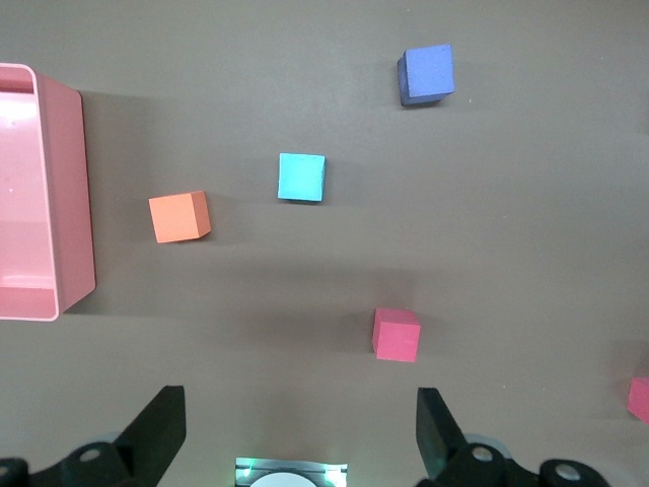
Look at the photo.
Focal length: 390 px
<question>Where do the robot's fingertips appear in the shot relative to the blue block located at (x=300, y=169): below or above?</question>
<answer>Below.</answer>
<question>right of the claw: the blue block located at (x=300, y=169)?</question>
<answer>No.</answer>
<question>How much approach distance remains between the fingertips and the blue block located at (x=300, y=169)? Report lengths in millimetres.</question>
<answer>367</answer>
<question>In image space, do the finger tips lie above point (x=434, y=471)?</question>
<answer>Yes.</answer>
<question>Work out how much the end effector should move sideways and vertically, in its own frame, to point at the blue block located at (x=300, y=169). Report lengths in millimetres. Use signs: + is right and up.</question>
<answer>-26, 133</answer>
